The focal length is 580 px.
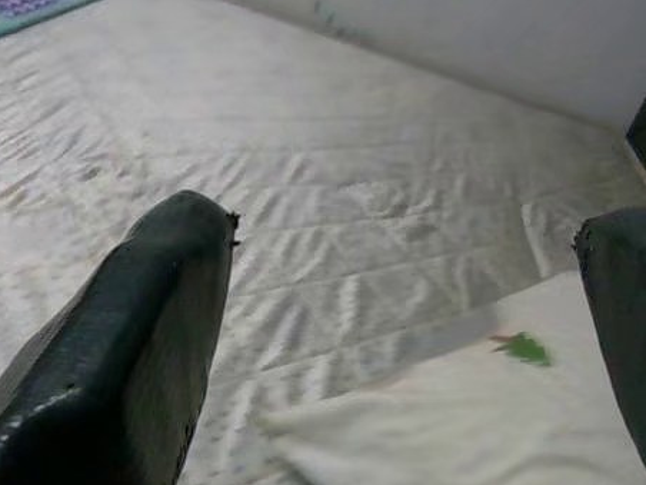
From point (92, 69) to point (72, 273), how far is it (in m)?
0.500

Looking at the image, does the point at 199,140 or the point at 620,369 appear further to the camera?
the point at 199,140

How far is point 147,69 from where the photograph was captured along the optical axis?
103.4 centimetres

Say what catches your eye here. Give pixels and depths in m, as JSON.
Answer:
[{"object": "pillow", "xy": [473, 435], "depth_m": 0.431}]

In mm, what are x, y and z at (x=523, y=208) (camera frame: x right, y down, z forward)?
(343, -58, 979)

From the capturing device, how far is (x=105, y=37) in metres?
1.092

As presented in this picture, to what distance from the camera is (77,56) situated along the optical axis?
100.8 cm

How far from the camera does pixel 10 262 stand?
2.026 ft

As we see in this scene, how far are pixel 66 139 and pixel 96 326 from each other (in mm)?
824

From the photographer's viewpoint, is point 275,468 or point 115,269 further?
point 275,468

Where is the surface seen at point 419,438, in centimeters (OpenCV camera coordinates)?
(7.2, 14.6, 44.3)

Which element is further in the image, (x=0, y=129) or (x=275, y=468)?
(x=0, y=129)

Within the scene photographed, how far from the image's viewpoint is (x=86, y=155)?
79.1cm

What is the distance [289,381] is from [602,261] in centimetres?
51.3

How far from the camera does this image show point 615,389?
0.092m

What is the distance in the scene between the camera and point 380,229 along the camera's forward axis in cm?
82.3

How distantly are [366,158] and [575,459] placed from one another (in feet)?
2.133

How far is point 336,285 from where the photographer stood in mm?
708
